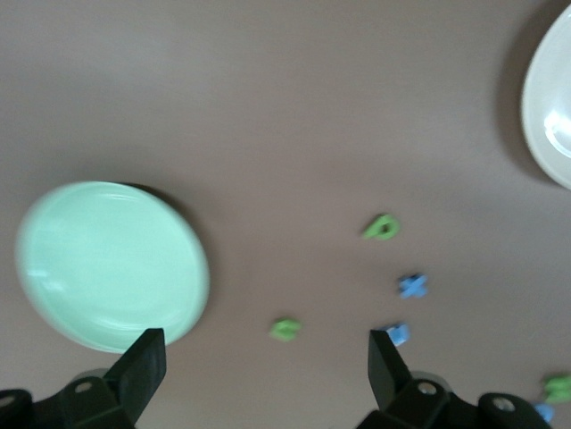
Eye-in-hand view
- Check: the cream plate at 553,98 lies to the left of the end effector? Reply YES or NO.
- NO
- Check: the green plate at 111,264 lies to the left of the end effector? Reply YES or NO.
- YES
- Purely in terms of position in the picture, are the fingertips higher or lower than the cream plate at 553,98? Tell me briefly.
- The fingertips are lower in the picture.
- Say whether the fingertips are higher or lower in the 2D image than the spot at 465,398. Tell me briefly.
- In the 2D image, the fingertips appear higher than the spot at 465,398.
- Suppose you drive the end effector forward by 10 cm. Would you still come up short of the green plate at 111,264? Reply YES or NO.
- YES
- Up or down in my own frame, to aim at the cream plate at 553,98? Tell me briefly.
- Needs to go up.
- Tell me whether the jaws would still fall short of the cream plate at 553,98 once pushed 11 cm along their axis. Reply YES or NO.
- YES
